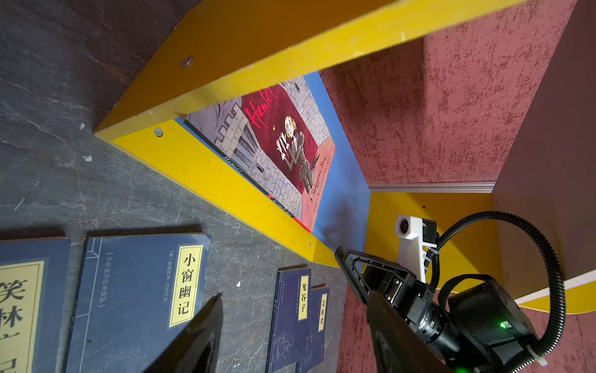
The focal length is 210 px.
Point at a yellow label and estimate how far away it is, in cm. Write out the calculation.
Pixel: (189, 253)
Endpoints: (174, 284), (197, 287)
Span in pixels = sqrt((197 - 174)^2 + (287 - 284)^2) = 23 px
True span ≈ 2.9 cm
Depth = focal length * true span / span in pixels = 210 * 2.9 / 23 = 26.5 cm
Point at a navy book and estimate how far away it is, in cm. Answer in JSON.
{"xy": [139, 299], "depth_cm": 23.4}
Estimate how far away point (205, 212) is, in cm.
31.5
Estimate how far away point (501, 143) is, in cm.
61.4
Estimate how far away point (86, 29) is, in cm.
20.7
